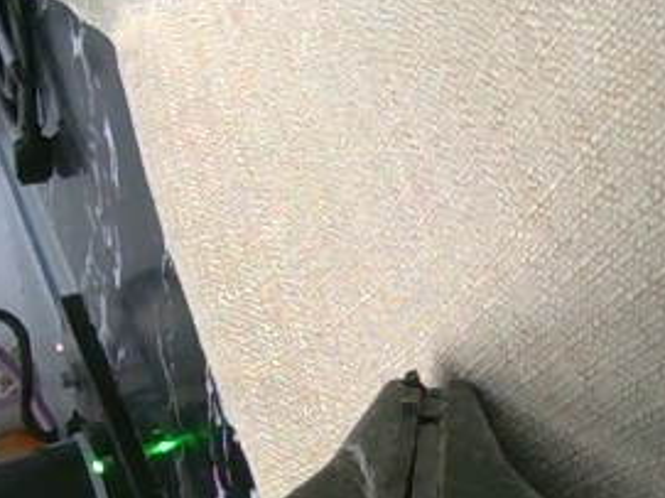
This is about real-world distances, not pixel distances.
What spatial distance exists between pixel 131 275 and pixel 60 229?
14.0 centimetres

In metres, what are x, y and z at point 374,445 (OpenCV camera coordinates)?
(0.005, 0.021, 0.113)

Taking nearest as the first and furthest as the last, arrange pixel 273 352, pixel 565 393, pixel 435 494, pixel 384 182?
pixel 435 494 < pixel 565 393 < pixel 384 182 < pixel 273 352

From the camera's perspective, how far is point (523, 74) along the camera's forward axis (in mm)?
113

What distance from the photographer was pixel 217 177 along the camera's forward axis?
19.9 cm

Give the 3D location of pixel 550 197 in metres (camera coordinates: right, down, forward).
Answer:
(0.024, -0.006, 0.113)

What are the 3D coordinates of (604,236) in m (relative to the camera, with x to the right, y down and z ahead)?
(0.028, -0.001, 0.106)

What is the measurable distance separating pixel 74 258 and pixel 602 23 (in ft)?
1.33

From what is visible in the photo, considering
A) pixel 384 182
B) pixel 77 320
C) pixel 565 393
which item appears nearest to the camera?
pixel 565 393

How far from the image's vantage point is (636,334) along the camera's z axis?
0.10 meters

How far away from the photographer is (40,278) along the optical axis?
0.61 meters

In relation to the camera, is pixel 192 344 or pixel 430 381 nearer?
pixel 430 381

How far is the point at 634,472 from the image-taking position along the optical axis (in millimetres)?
111

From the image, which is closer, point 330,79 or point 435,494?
point 435,494

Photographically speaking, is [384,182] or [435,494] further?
[384,182]

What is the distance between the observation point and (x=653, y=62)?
93mm

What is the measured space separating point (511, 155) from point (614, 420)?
32 millimetres

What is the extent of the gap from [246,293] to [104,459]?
0.29 meters

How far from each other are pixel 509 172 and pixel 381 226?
1.44 inches

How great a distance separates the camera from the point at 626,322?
0.10 m

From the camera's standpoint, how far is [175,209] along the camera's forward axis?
217 millimetres

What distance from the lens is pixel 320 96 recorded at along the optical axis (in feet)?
0.53

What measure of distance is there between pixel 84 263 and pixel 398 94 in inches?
13.09
